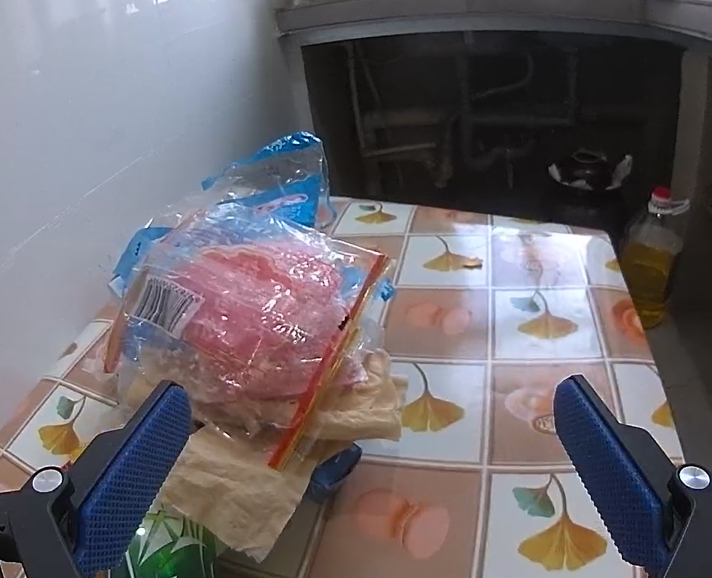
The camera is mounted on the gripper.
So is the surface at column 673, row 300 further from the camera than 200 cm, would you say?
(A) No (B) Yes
(A)
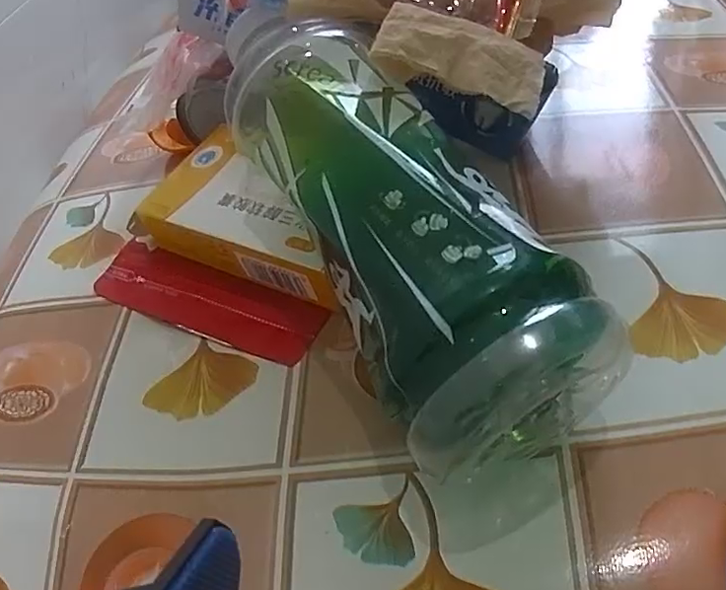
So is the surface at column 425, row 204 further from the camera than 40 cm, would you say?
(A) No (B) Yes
(A)
